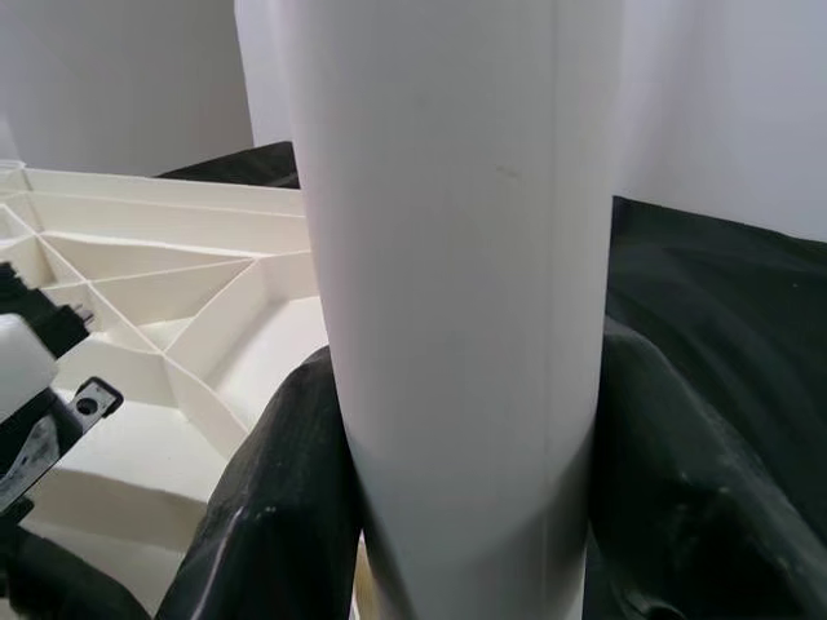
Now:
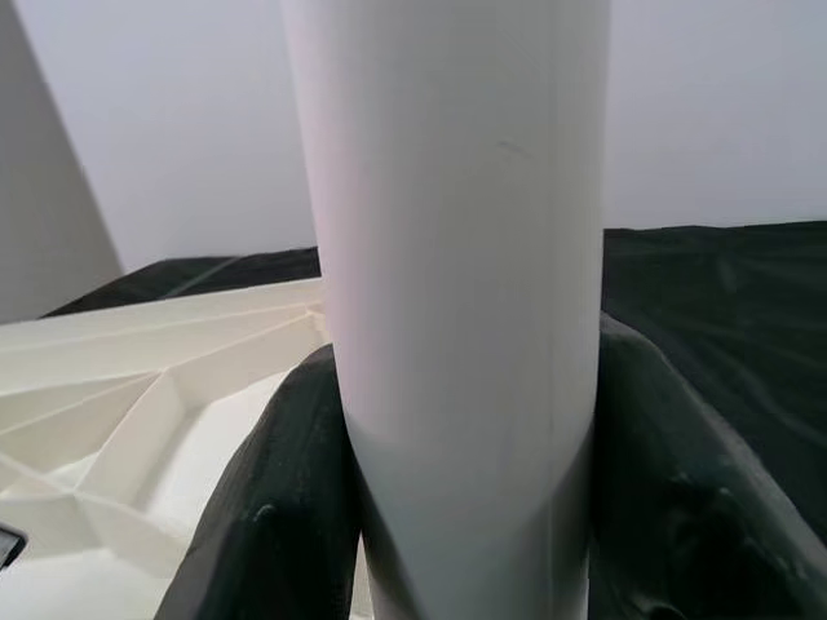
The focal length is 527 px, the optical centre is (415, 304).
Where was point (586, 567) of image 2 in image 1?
on the gripper
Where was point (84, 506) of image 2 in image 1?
[168, 369]
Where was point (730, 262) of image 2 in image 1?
out of view
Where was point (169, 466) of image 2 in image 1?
[247, 352]
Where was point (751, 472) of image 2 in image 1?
on the gripper
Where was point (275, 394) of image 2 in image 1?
on the gripper
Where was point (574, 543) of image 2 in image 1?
on the gripper
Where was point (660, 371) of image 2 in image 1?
on the gripper
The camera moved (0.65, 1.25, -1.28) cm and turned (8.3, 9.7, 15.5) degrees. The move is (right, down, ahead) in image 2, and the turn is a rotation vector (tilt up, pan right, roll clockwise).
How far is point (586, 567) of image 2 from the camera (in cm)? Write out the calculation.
Match in image 1: it moves with the camera, so can't triangulate
Depth ≈ 7.5 cm
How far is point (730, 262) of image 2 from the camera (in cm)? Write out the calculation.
Match in image 1: out of view, so can't triangulate
Depth ≈ 43.9 cm
